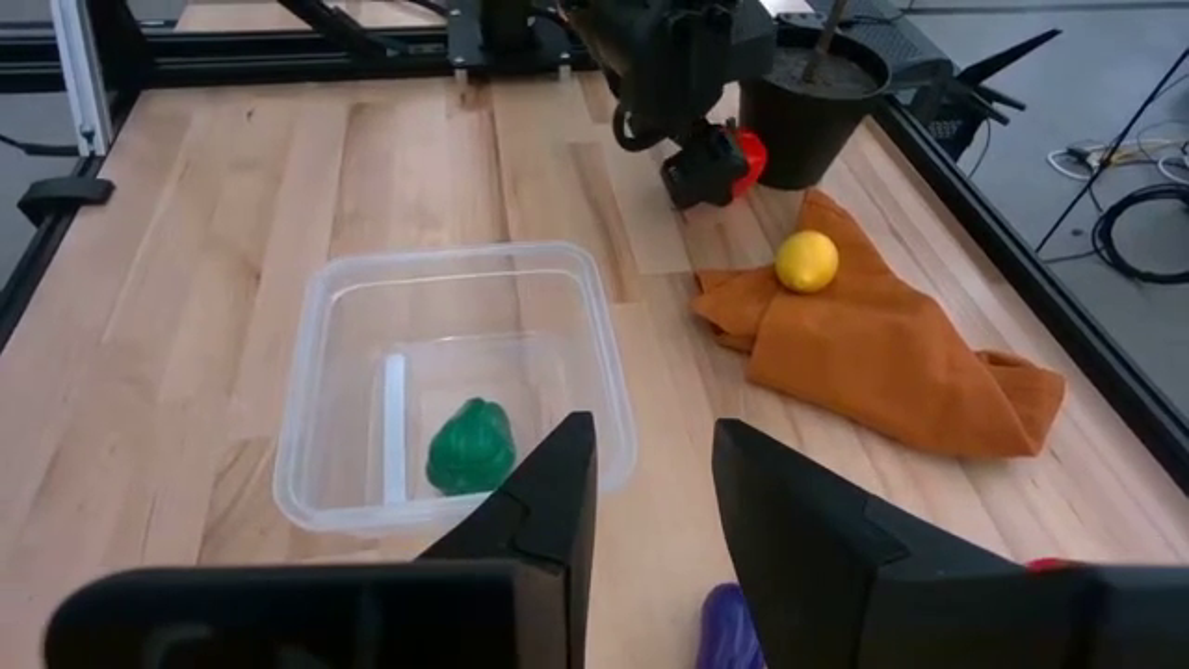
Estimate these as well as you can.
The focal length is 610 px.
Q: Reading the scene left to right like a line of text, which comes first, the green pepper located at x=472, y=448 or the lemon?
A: The green pepper.
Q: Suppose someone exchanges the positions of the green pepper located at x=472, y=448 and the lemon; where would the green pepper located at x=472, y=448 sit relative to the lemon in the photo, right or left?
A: Right.
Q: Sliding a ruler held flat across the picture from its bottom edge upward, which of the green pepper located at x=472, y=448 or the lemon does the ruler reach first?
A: The green pepper.
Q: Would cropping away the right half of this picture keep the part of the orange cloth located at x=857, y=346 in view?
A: No.
